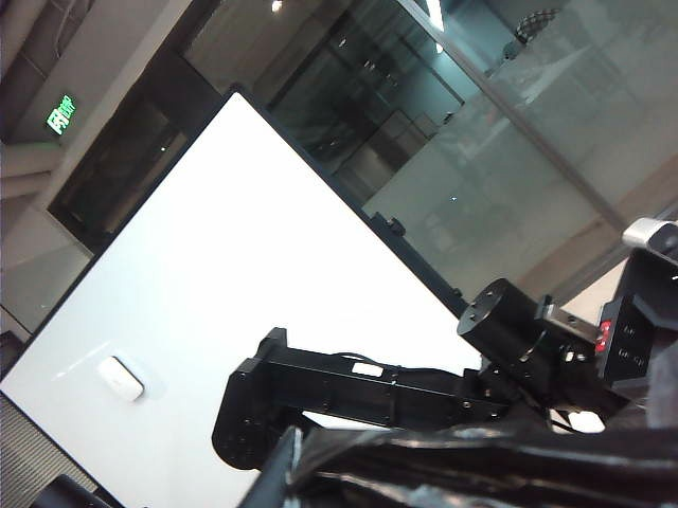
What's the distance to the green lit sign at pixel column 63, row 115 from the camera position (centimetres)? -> Approx. 286.9 cm
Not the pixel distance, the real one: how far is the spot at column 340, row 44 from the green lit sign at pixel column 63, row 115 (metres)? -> Approx. 1.704 m
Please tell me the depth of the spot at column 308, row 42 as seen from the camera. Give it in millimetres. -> Approx. 2975 mm
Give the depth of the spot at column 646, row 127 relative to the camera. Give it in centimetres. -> Approx. 253.8 cm
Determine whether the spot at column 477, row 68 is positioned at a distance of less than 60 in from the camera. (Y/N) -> N
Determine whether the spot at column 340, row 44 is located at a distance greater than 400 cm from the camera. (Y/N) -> N
